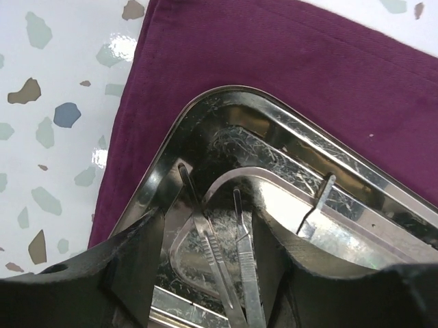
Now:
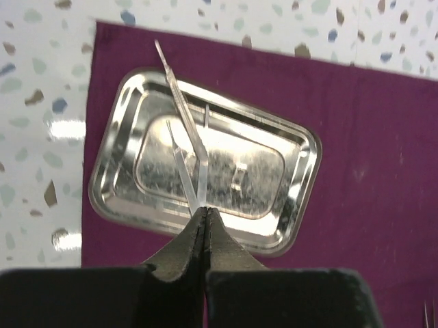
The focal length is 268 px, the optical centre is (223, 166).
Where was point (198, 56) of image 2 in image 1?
[355, 73]
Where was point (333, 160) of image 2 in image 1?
out of view
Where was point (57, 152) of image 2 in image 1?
[54, 191]
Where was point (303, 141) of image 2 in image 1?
out of view
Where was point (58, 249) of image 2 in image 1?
hidden
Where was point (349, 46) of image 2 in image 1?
out of view
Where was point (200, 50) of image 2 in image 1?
[362, 61]
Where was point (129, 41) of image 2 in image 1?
[223, 12]
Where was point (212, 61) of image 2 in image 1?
[378, 88]
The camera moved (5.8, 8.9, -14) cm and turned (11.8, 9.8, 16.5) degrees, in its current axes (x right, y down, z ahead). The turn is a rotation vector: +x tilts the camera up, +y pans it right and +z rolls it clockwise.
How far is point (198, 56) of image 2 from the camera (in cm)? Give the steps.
Match in image 1: (355, 73)
Lens distortion: small
Without the rotation = (355, 73) rotated by (-11.8, -9.8, -16.5) degrees = (277, 111)
Shift in x = 277 − 198 = 79 px
Pixels from centre = 277 − 223 = 54 px
Depth = (focal length × move right − pixels from centre × move ahead) / shift = (268 × 5.8 − 54 × (-14)) / 79 = (1554.4 − (-756)) / 79 = 2310.4 / 79 = 29.2 cm
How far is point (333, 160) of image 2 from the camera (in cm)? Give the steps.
Match in image 1: out of view, so can't triangulate
Depth by eye ≈ 34.8 cm
